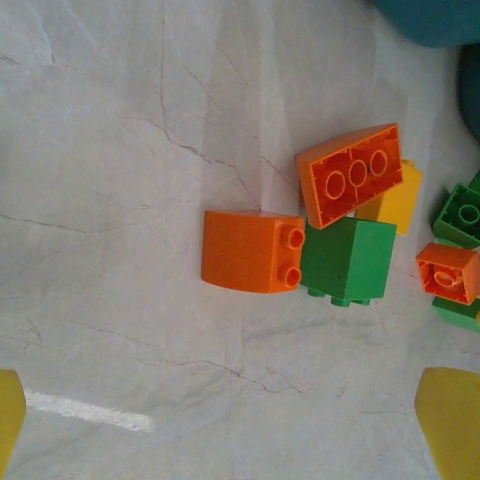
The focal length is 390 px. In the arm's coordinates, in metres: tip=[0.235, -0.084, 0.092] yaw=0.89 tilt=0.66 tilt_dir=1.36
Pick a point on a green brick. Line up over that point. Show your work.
Green brick: at (345, 264)
Going straight down, the gripper lands at: (108, 303)
Offset right in the image ≈ 0.102 m
Offset up in the image ≈ 0.009 m
Image right, in the arm's axes = (cos(yaw), sin(yaw)) = (cos(0.89), sin(0.89)) = (0.629, 0.777)
Image up, in the arm's axes = (-sin(yaw), cos(yaw)) = (-0.777, 0.629)
Move = offset right * image right + offset up * image up = 0.102 * (0.629, 0.777) + 0.009 * (-0.777, 0.629) = (0.057, 0.085) m
New position = tip + move = (0.235, -0.084) + (0.057, 0.085) = (0.292, 0.001) m
Distance to move = sqrt(0.057^2 + 0.085^2) = 0.102 m
Lined up before the move (within 0.02 m)? 0.102 >= 0.02, so no
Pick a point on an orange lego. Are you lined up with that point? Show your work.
Orange lego: at (252, 249)
Going straight down, the gripper lands at: (108, 303)
Offset right in the image ≈ 0.052 m
Offset up in the image ≈ 0.020 m
Image right, in the arm's axes = (cos(yaw), sin(yaw)) = (cos(0.89), sin(0.89)) = (0.629, 0.777)
Image up, in the arm's axes = (-sin(yaw), cos(yaw)) = (-0.777, 0.629)
Move = offset right * image right + offset up * image up = 0.052 * (0.629, 0.777) + 0.020 * (-0.777, 0.629) = (0.017, 0.053) m
New position = tip + move = (0.235, -0.084) + (0.017, 0.053) = (0.252, -0.031) m
Distance to move = sqrt(0.017^2 + 0.053^2) = 0.056 m
Lined up (within 0.02 m)? 0.056 >= 0.02, so no
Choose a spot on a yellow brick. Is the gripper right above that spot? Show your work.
Yellow brick: at (394, 207)
Going straight down, the gripper lands at: (108, 303)
Offset right in the image ≈ 0.157 m
Offset up in the image ≈ 0.032 m
Image right, in the arm's axes = (cos(yaw), sin(yaw)) = (cos(0.89), sin(0.89)) = (0.629, 0.777)
Image up, in the arm's axes = (-sin(yaw), cos(yaw)) = (-0.777, 0.629)
Move = offset right * image right + offset up * image up = 0.157 * (0.629, 0.777) + 0.032 * (-0.777, 0.629) = (0.074, 0.142) m
New position = tip + move = (0.235, -0.084) + (0.074, 0.142) = (0.309, 0.058) m
Distance to move = sqrt(0.074^2 + 0.142^2) = 0.160 m
Lined up (within 0.02 m)? 0.160 >= 0.02, so no
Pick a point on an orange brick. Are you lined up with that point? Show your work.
Orange brick: at (449, 269)
Going straight down, the gripper lands at: (108, 303)
Offset right in the image ≈ 0.219 m
Offset up in the image ≈ -0.012 m (as if seen from straight overhead; perspective puts the point's pixel above the landing spot)
Image right, in the arm's axes = (cos(yaw), sin(yaw)) = (cos(0.89), sin(0.89)) = (0.629, 0.777)
Image up, in the arm's axes = (-sin(yaw), cos(yaw)) = (-0.777, 0.629)
Move = offset right * image right + offset up * image up = 0.219 * (0.629, 0.777) + (-0.012) * (-0.777, 0.629) = (0.147, 0.163) m
New position = tip + move = (0.235, -0.084) + (0.147, 0.163) = (0.382, 0.079) m
Distance to move = sqrt(0.147^2 + 0.163^2) = 0.219 m
Lined up (within 0.02 m)? 0.219 >= 0.02, so no
